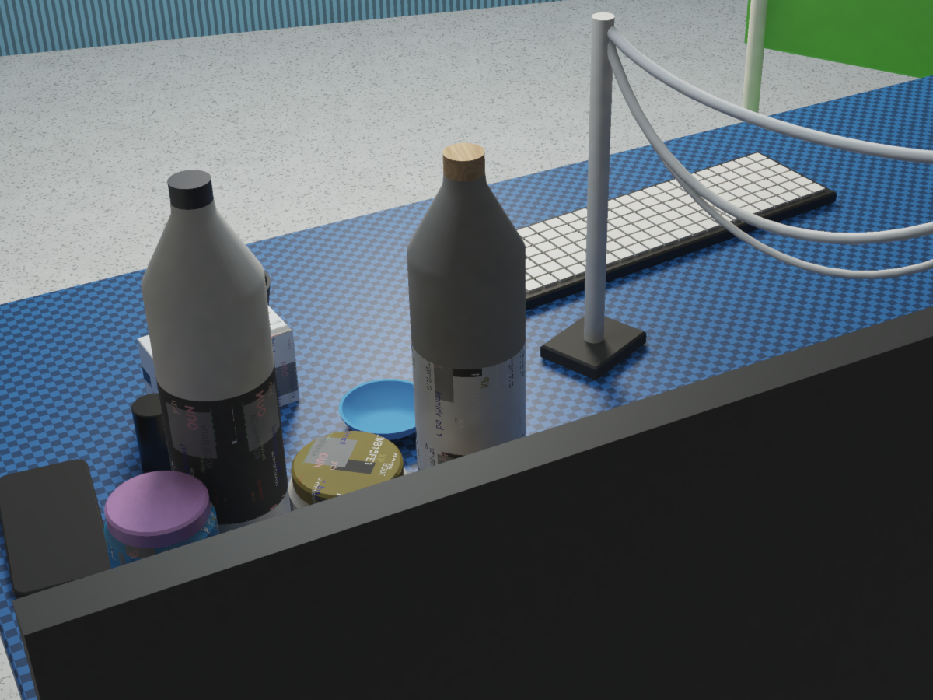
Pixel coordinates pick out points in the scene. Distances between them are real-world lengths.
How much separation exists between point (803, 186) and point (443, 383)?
69.4 centimetres

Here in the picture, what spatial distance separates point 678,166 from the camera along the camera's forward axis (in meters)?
1.221

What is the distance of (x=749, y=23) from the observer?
7.772 ft

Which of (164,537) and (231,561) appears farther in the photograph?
(164,537)

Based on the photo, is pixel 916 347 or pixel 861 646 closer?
pixel 916 347

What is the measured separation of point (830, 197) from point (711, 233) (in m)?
0.169

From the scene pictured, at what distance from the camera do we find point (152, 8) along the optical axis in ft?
13.796

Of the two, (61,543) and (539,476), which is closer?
(539,476)

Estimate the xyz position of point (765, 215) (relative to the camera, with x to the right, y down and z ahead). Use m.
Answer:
(0.322, -0.145, 1.577)

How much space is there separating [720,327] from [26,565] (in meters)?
0.678

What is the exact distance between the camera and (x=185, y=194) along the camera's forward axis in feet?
3.277

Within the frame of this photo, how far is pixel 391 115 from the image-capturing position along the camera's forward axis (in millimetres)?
3773

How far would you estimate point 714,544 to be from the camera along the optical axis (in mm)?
658

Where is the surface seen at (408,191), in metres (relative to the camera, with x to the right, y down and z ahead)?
(-0.135, -0.368, 3.405)

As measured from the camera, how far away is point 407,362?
1.376 m

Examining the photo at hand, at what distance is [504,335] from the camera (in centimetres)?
107.9

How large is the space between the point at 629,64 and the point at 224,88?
3.636 feet

